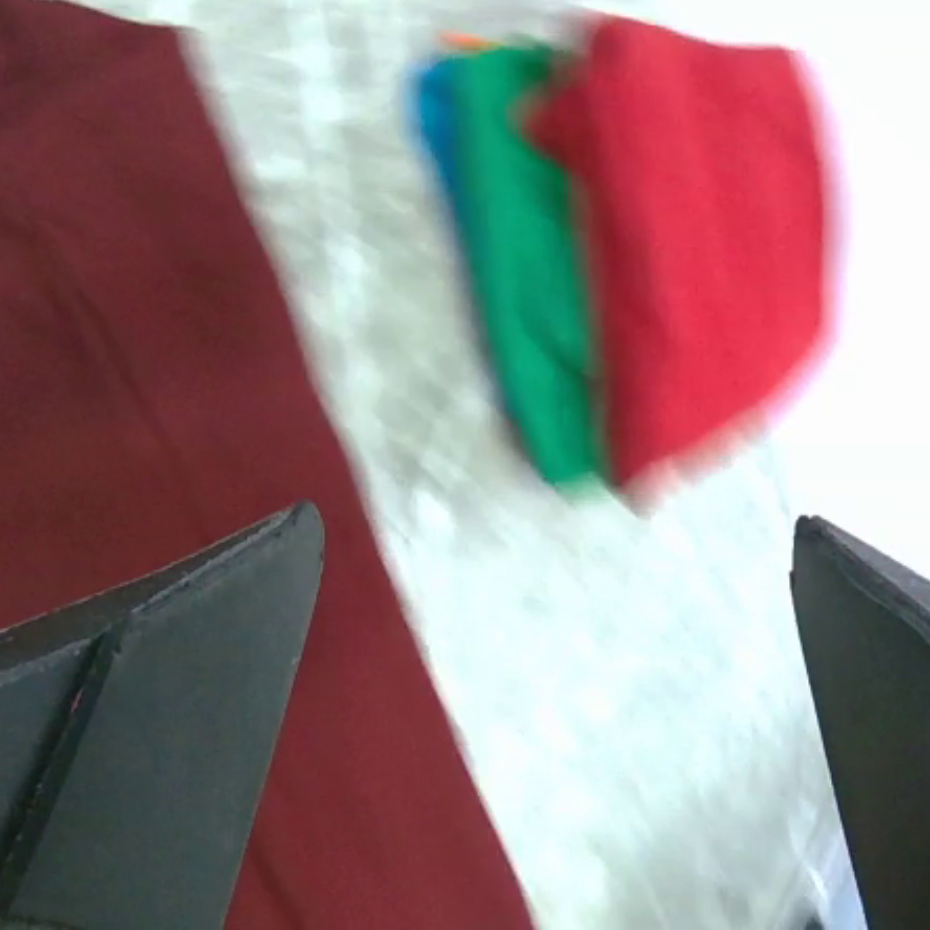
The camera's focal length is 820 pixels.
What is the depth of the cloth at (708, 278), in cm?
38.0
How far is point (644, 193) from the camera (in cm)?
33.0
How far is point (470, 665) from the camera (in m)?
0.377
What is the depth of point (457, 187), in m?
0.382
